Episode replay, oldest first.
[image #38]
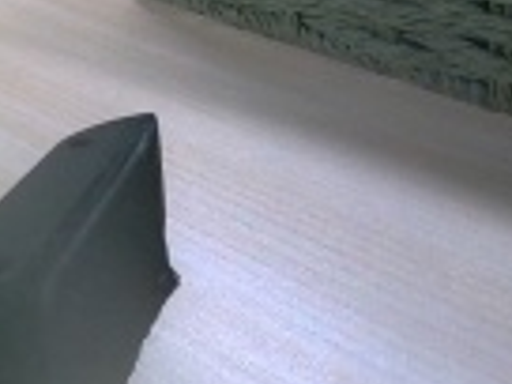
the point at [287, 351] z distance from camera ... 159 mm
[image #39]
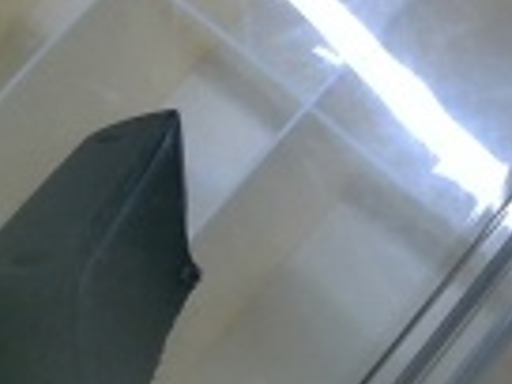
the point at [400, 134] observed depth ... 203 mm
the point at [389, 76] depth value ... 192 mm
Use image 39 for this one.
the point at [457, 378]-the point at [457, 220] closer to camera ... the point at [457, 378]
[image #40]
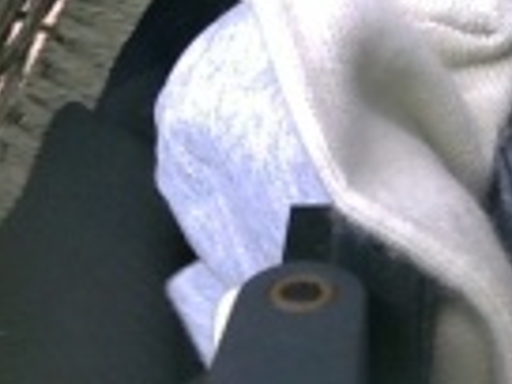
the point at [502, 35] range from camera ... 98 mm
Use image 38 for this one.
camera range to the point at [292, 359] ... 157 mm
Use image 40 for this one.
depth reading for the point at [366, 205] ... 81 mm
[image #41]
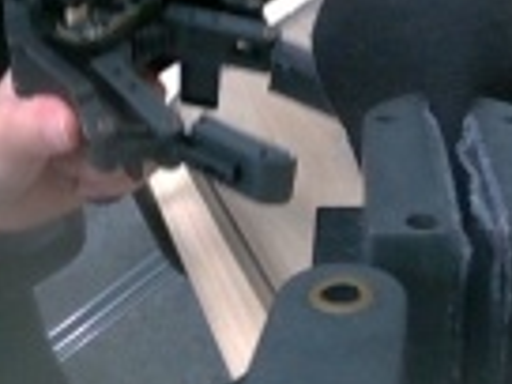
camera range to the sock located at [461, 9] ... 134 mm
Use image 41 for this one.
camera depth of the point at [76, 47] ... 316 mm
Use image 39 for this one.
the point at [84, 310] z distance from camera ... 73 mm
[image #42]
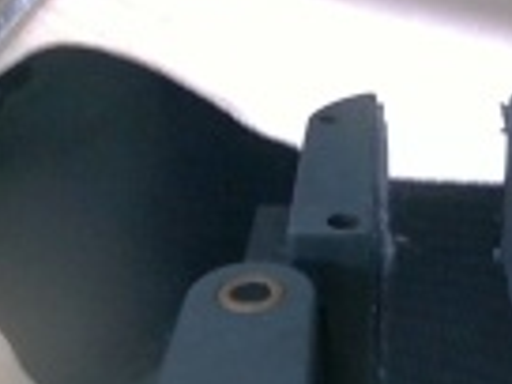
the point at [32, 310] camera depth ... 221 mm
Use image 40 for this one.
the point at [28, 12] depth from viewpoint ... 260 mm
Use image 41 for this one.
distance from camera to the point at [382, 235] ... 78 mm
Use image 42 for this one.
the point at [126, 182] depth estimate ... 222 mm
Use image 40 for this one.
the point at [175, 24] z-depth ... 242 mm
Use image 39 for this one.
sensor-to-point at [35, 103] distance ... 196 mm
